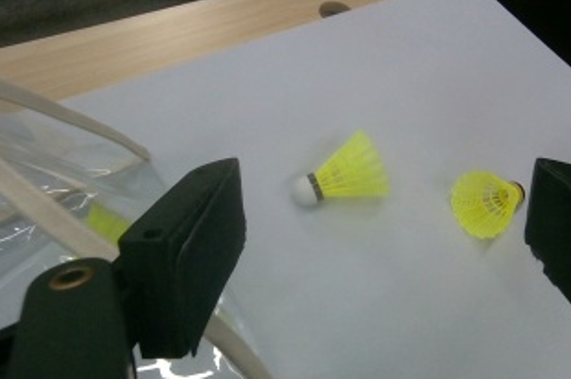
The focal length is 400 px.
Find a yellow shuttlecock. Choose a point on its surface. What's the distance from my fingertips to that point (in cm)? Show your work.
Where the fingertips would meet: at (381, 184), depth ≈ 11.4 cm
Yellow shuttlecock: at (489, 197), depth ≈ 39.0 cm
Ahead = object depth − fingertip depth = 39.0 − 11.4 = 27.6 cm
Right of the fingertips ≈ 12.9 cm
Down from the fingertips ≈ 3.1 cm
Total distance = √(ahead² + right² + down²) = √(27.6² + 12.9² + 3.1²) = 30.6 cm
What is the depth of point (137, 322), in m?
0.067
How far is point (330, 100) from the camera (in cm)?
43.6
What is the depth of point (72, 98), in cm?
36.3
